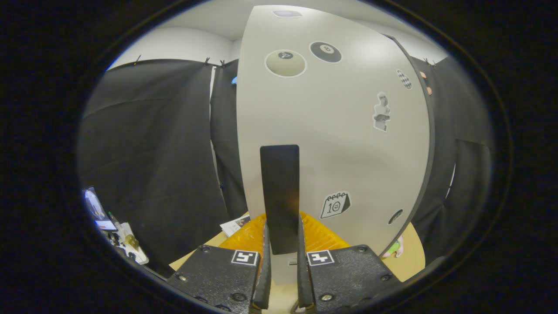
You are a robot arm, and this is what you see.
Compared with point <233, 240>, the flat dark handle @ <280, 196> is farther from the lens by 2.9 cm.
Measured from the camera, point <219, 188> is 94.0 cm away.
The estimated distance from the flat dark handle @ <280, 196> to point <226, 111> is 95.2 cm.
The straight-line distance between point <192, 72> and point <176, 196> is 105.6 cm.
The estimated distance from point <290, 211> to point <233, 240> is 5.6 cm.
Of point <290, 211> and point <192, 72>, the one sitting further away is point <192, 72>.
